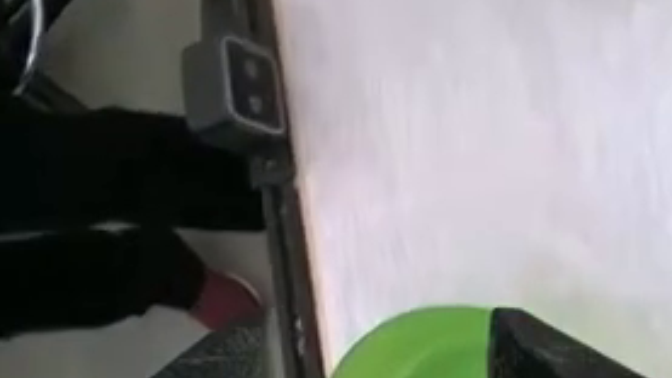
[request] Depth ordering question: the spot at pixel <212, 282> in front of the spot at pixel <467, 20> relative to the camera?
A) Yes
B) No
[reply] B
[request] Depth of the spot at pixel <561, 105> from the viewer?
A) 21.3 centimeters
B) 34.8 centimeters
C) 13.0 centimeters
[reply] B
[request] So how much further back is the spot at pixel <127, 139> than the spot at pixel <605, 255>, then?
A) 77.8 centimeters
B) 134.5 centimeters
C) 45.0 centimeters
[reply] A
